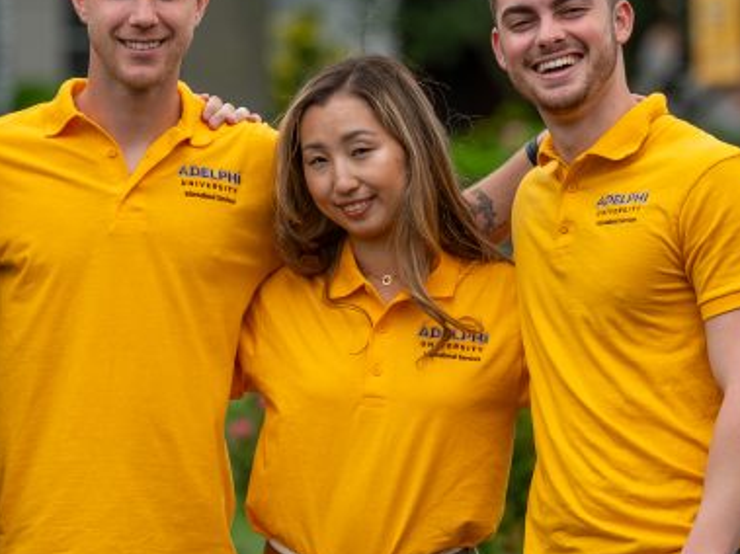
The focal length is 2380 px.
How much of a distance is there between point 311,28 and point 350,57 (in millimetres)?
30229

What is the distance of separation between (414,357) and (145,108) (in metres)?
0.64

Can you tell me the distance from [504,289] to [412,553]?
49 cm

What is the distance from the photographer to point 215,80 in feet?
63.0

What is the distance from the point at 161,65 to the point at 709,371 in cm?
105

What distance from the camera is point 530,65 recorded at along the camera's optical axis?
3938mm

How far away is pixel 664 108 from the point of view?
13.3 feet

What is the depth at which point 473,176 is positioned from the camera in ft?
29.0

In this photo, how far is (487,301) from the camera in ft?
13.6

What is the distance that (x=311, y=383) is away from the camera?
13.3ft

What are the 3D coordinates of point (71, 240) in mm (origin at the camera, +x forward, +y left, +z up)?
(3990, 503, 61)

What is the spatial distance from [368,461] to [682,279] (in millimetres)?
616

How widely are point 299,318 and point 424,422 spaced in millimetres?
303

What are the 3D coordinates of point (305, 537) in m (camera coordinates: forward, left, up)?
(4.04, 0.11, -0.44)

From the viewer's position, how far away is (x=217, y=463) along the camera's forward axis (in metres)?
4.11

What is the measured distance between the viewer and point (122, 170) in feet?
13.4

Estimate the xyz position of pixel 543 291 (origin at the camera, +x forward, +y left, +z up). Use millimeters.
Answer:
(3933, -285, -24)

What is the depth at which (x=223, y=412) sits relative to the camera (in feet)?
13.5
